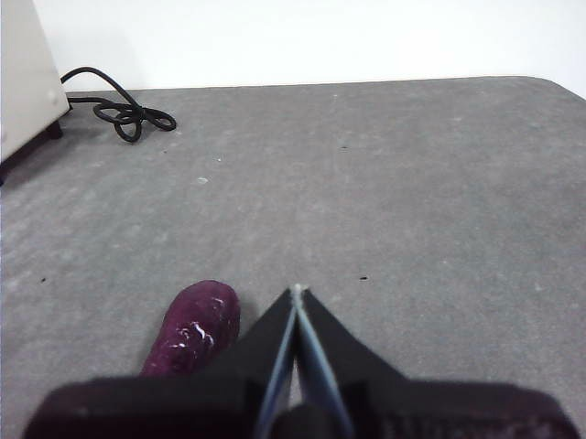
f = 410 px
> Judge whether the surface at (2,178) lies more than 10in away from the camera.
yes
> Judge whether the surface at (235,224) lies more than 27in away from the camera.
no
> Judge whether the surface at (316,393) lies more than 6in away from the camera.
no
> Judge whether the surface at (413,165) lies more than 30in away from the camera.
no
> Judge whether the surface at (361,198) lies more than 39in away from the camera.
no
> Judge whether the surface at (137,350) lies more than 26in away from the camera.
no
